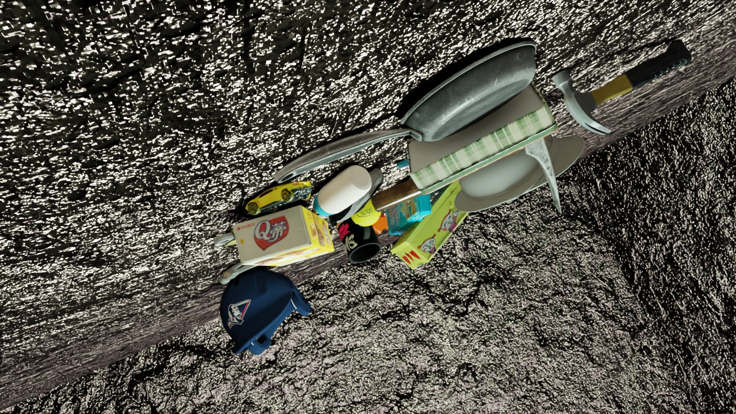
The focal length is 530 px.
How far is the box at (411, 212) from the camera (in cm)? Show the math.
Endpoints: (387, 224), (432, 201)
True size ~ 11.7 cm
Apparent size = sqrt((432 - 387)**2 + (224 - 201)**2) = 51 px
Depth = focal length * true size / apparent size = 530 * 11.7 / 51 = 121.6 cm
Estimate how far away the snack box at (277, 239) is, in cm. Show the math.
Endpoints: (237, 251), (327, 225)
True size ~ 15.3 cm
Apparent size = sqrt((327 - 237)**2 + (251 - 225)**2) = 94 px
Depth = focal length * true size / apparent size = 530 * 15.3 / 94 = 86.3 cm
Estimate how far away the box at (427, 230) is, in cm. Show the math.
Endpoints: (460, 184), (395, 254)
True size ~ 22.5 cm
Apparent size = sqrt((460 - 395)**2 + (254 - 184)**2) = 96 px
Depth = focal length * true size / apparent size = 530 * 22.5 / 96 = 124.2 cm
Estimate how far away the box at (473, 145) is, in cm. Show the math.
Endpoints: (409, 174), (548, 108)
True size ~ 21.8 cm
Apparent size = sqrt((548 - 409)**2 + (174 - 108)**2) = 154 px
Depth = focal length * true size / apparent size = 530 * 21.8 / 154 = 75.0 cm
